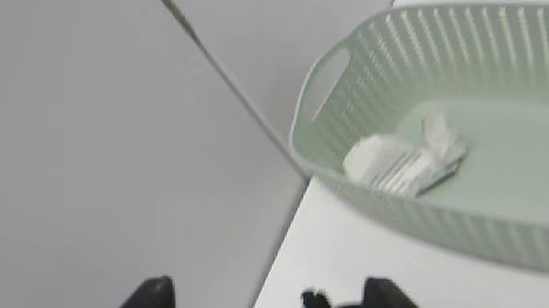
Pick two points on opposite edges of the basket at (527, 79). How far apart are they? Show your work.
Actual size ~ 16.3 cm
Edge pixels: (460, 5), (460, 250)
Size in the image = 250 - 5 = 245 px
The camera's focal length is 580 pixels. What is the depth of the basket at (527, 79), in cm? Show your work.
Depth = focal length * actual size / size in the image = 580 * 16.3 / 245 = 38.6 cm
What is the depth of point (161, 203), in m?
0.358
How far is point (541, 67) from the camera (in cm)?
39.0
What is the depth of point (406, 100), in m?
0.466
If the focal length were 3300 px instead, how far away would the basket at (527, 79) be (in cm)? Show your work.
Depth = focal length * actual size / size in the image = 3300 * 16.3 / 245 = 219.6 cm
